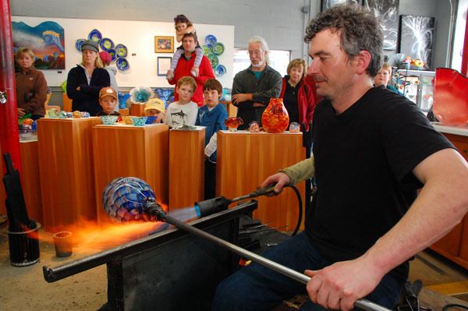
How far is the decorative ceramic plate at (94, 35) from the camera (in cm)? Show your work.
Edge pixels: (88, 33), (102, 38)
Physical size ≈ 30.1 cm
Size in pixels = √((102 - 88)² + (38 - 33)²) = 15 px
Focal length ≈ 360 px
Distance = focal length · physical size / size in pixels = 360 · 30.1 / 15 = 722.4 cm
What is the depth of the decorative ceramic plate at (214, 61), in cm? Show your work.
Edge pixels: (210, 53), (216, 68)
Physical size ≈ 34.5 cm
Size in pixels = √((216 - 210)² + (68 - 53)²) = 16 px
Distance = focal length · physical size / size in pixels = 360 · 34.5 / 16 = 776.2 cm
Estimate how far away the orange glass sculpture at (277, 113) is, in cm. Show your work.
Edge pixels: (275, 98), (275, 133)
Physical size ≈ 28.8 cm
Size in pixels = 133 - 98 = 35 px
Distance = focal length · physical size / size in pixels = 360 · 28.8 / 35 = 296.2 cm
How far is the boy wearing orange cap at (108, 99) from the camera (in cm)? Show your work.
Edge pixels: (108, 86), (108, 115)
Physical size ≈ 29.1 cm
Size in pixels = 115 - 86 = 29 px
Distance = focal length · physical size / size in pixels = 360 · 29.1 / 29 = 361.2 cm
